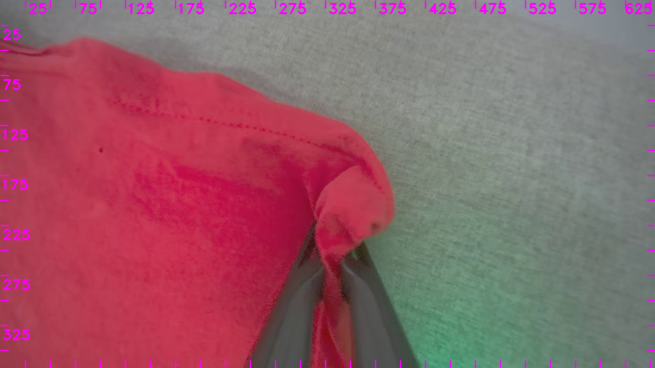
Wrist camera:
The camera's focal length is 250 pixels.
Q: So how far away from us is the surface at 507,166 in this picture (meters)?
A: 0.118
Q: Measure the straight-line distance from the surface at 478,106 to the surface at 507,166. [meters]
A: 0.033
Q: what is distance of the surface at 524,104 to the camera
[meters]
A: 0.123
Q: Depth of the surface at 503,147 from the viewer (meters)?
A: 0.121
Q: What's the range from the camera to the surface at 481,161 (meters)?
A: 0.119
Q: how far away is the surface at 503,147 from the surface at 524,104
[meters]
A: 0.026
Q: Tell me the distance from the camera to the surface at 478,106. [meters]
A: 0.124
